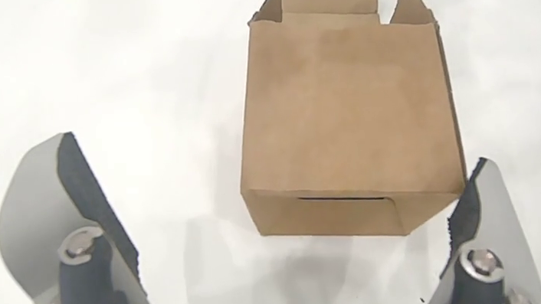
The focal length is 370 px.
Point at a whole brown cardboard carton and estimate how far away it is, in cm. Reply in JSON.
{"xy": [349, 122], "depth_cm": 13.7}
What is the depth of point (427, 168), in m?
0.13
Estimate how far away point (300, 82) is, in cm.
14.5
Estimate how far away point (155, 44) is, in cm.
26.0
